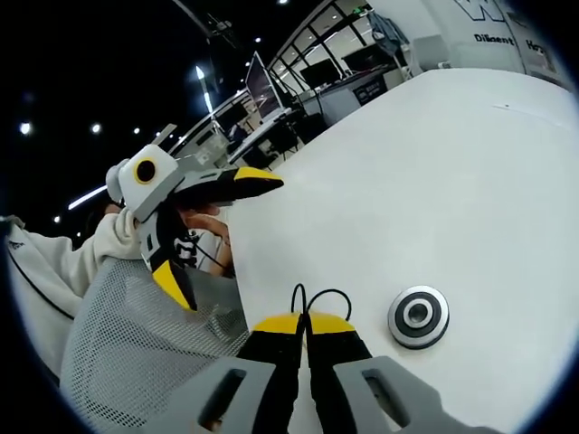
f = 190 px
From this vantage point, how far off is the point at x=280, y=271?
1) 16 centimeters 2) 22 centimeters
Answer: 2) 22 centimeters
Work out how far the point at x=403, y=210 is from the camera's viewpoint.
1) 34 centimeters 2) 18 centimeters
Answer: 2) 18 centimeters
Report the depth value at the point at x=292, y=309.
1) 17 centimeters 2) 35 centimeters
Answer: 1) 17 centimeters
The point at x=416, y=357 and the point at x=182, y=275: distance?
1) 4 centimeters 2) 18 centimeters 3) 40 centimeters 4) 8 centimeters
Answer: 2) 18 centimeters
whats closer to the camera the point at x=416, y=357 or the point at x=208, y=177
1) the point at x=208, y=177 2) the point at x=416, y=357
Answer: 2) the point at x=416, y=357
Please determine how far apart the point at x=292, y=309 and the point at x=293, y=300 are. (in centimeters) Round it.
Answer: 1 centimeter.
